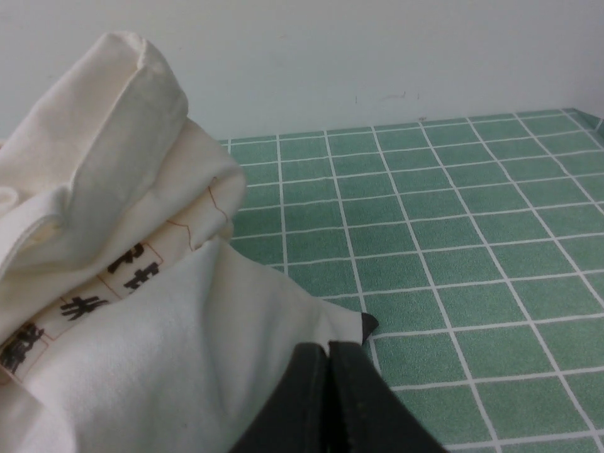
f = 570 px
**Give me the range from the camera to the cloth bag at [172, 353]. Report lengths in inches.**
9.9 inches

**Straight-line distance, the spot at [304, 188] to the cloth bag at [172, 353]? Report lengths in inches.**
13.3 inches

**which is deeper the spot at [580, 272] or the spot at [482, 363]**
The spot at [580, 272]

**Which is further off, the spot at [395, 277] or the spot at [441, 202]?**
The spot at [441, 202]

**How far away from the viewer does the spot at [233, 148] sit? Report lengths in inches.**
25.2 inches

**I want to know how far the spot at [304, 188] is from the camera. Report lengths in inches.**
22.5 inches

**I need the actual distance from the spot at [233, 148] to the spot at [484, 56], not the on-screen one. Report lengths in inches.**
11.4 inches

